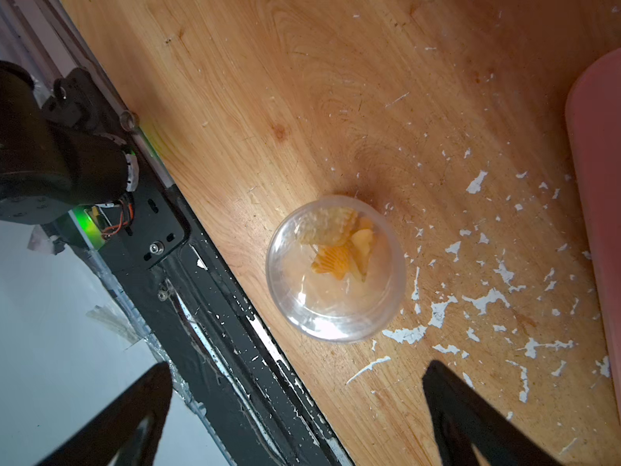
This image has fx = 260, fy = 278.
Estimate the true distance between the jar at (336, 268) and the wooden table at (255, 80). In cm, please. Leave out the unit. 19.8
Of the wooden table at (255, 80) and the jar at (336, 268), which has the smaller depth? jar
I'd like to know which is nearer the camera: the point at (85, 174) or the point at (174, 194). point at (85, 174)
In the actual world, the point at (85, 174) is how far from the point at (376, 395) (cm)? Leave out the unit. 31.9
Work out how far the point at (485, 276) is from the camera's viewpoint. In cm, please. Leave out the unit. 23.3
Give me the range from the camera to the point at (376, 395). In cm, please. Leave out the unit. 26.1
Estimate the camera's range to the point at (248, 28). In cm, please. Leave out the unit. 23.1
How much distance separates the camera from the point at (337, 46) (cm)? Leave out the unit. 22.4
